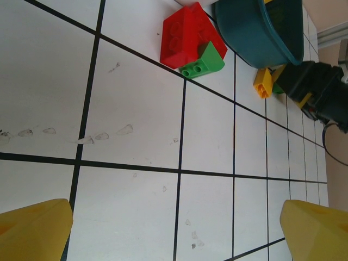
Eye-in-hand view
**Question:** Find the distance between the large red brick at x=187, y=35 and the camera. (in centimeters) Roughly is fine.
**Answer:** Roughly 19 cm.

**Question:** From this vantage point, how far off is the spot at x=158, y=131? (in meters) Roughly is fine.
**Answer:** 0.20 m.

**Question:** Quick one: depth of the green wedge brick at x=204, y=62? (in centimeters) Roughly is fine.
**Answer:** About 21 cm from the camera.

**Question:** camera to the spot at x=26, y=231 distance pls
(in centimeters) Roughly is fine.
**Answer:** 7 cm, roughly.

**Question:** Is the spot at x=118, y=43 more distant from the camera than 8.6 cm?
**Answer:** Yes.

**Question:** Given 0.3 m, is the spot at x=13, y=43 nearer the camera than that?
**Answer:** Yes.

